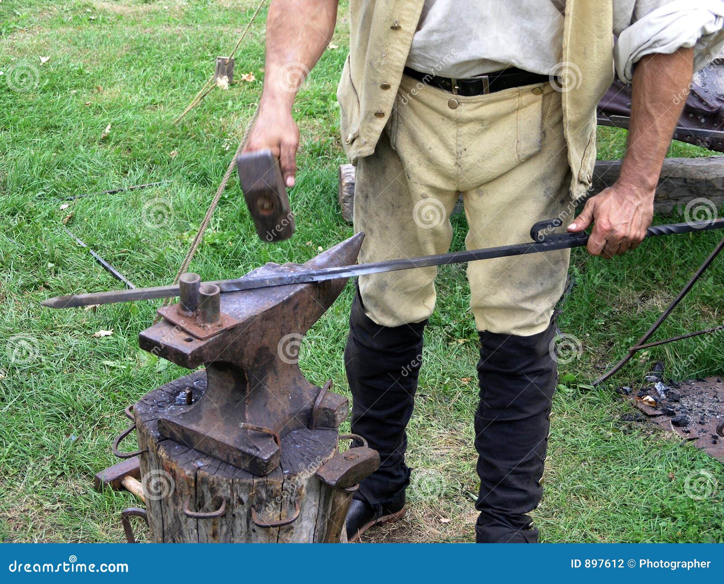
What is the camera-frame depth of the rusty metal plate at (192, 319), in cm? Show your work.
Edge pixels: (156, 311), (233, 327)
Physical size across the view ≈ 19.3 cm
Size in pixels = √((233 − 156)² + (327 − 311)²) = 79 px
Focal length ≈ 750 px
Depth = focal length × physical size ÷ size in pixels = 750 × 19.3 ÷ 79 = 183.2 cm
